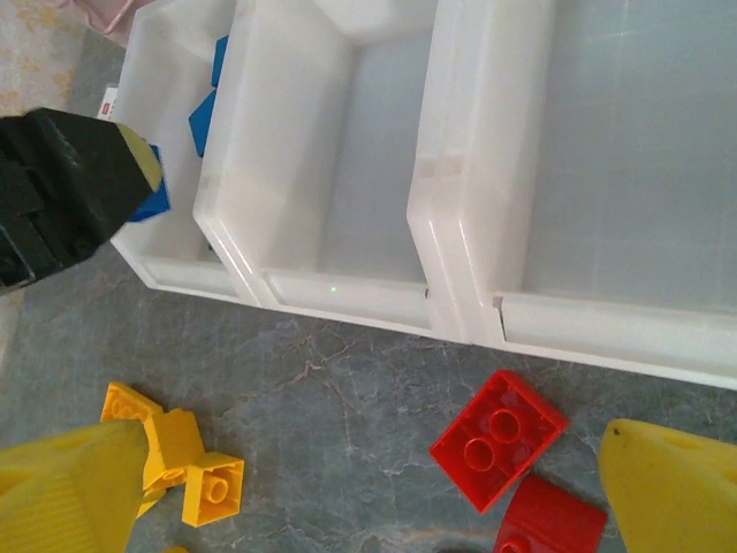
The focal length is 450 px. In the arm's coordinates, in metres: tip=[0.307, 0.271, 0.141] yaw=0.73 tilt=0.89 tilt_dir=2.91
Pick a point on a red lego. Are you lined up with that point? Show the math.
Red lego: at (504, 429)
Spot straight below the gripper: (524, 413)
Error right in the picture ~ -0.009 m
Error up in the picture ~ -0.005 m
Picture right, in the arm's axes = (cos(yaw), sin(yaw)) = (cos(0.73), sin(0.73)) = (0.745, 0.667)
Picture up, in the arm's axes = (-sin(yaw), cos(yaw)) = (-0.667, 0.745)
Move = error right * picture right + error up * picture up = -0.009 * (0.745, 0.667) + (-0.005) * (-0.667, 0.745) = (-0.003, -0.010) m
Goal = tip + move = (0.307, 0.271) + (-0.003, -0.010) = (0.304, 0.261) m
Length of the move = sqrt((-0.003)**2 + (-0.010)**2) = 0.010 m
Lined up (within 0.02 m)? 0.010 < 0.02, so yes
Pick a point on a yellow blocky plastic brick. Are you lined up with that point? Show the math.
Yellow blocky plastic brick: at (213, 490)
Spot straight below the gripper: (524, 413)
Error right in the picture ~ -0.188 m
Error up in the picture ~ -0.052 m
Picture right, in the arm's axes = (cos(yaw), sin(yaw)) = (cos(0.73), sin(0.73)) = (0.745, 0.667)
Picture up, in the arm's axes = (-sin(yaw), cos(yaw)) = (-0.667, 0.745)
Move = error right * picture right + error up * picture up = -0.188 * (0.745, 0.667) + (-0.052) * (-0.667, 0.745) = (-0.105, -0.164) m
Goal = tip + move = (0.307, 0.271) + (-0.105, -0.164) = (0.202, 0.107) m
Length of the move = sqrt((-0.105)**2 + (-0.164)**2) = 0.195 m
Lined up (within 0.02 m)? 0.195 >= 0.02, so no
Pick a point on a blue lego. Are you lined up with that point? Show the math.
Blue lego: at (157, 204)
Spot straight below the gripper: (524, 413)
Error right in the picture ~ -0.169 m
Error up in the picture ~ 0.105 m
Picture right, in the arm's axes = (cos(yaw), sin(yaw)) = (cos(0.73), sin(0.73)) = (0.745, 0.667)
Picture up, in the arm's axes = (-sin(yaw), cos(yaw)) = (-0.667, 0.745)
Move = error right * picture right + error up * picture up = -0.169 * (0.745, 0.667) + 0.105 * (-0.667, 0.745) = (-0.196, -0.034) m
Goal = tip + move = (0.307, 0.271) + (-0.196, -0.034) = (0.111, 0.237) m
Length of the move = sqrt((-0.196)**2 + (-0.034)**2) = 0.199 m
Lined up (within 0.02 m)? 0.199 >= 0.02, so no
